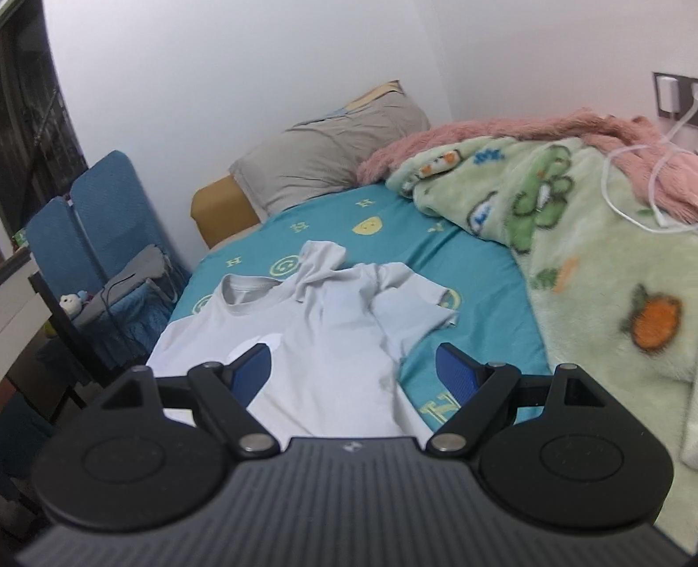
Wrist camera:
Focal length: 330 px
### Tell me if the point at (505,353) is nearer to the camera than 500 millimeters.
Yes

### Tell me if the point at (482,147) is nearer to the camera than 330 millimeters.
No

### Tell me if the point at (189,154) is nearer to the camera than 3000 millimeters.
Yes

### Tell me if the point at (509,291) is nearer to the camera than 190 millimeters.
No

